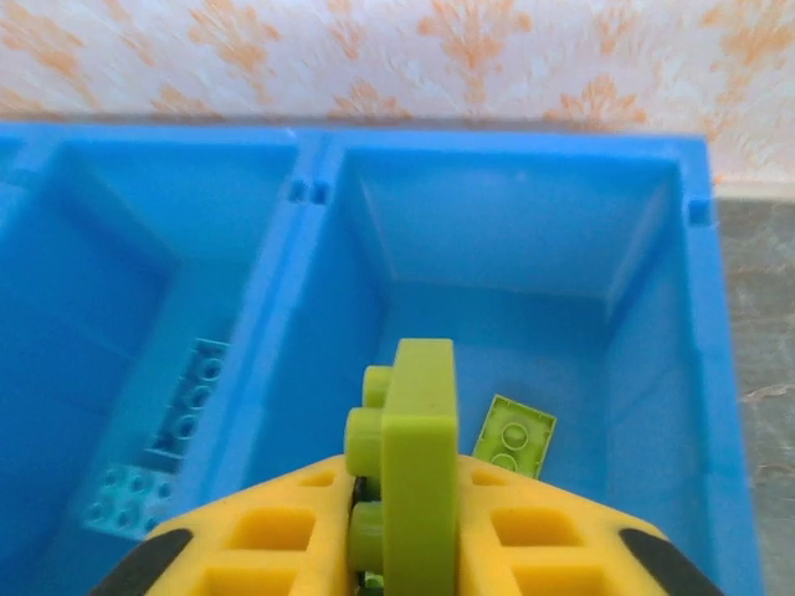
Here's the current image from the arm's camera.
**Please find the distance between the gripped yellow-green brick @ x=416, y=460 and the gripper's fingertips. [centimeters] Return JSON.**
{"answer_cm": 3.4}

